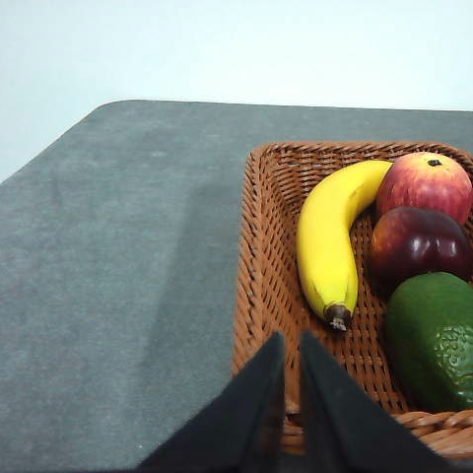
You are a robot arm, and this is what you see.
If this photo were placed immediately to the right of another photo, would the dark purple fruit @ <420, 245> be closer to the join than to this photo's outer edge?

no

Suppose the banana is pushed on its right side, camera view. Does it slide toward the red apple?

no

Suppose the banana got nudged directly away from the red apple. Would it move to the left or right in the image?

left

